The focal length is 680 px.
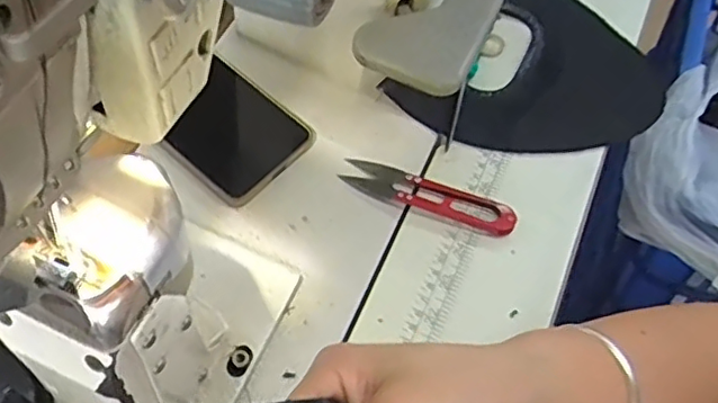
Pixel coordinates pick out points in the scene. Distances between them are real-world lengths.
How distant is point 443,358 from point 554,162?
0.223 m

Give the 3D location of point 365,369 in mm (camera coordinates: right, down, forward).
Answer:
(3, 69, 280)

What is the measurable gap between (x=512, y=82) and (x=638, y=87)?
0.316 ft

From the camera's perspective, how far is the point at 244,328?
39.4 centimetres

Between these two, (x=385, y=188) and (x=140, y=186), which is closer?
(x=140, y=186)

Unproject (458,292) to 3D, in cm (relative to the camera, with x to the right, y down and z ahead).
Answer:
(6.2, 5.6, 42.1)

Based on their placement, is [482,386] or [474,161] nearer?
[482,386]

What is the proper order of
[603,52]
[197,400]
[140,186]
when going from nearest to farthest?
[140,186], [197,400], [603,52]

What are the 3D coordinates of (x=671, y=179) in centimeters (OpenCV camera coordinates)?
(27.5, -1.9, 59.7)

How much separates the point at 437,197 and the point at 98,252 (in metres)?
0.261

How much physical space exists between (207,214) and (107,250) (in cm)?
20.2

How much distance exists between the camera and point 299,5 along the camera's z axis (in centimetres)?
12.2

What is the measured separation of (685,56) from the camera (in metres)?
0.702

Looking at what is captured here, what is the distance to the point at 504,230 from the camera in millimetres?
435

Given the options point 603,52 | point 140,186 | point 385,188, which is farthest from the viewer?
point 603,52

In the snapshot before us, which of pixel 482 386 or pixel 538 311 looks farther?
pixel 538 311

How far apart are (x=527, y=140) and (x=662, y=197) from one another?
0.191 metres

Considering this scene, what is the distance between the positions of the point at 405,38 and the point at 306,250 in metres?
0.146

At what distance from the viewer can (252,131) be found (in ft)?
2.076

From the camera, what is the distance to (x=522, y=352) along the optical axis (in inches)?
11.86

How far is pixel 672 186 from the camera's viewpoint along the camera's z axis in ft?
1.947

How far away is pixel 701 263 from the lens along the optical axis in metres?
0.573

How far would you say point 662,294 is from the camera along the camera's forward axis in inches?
28.06
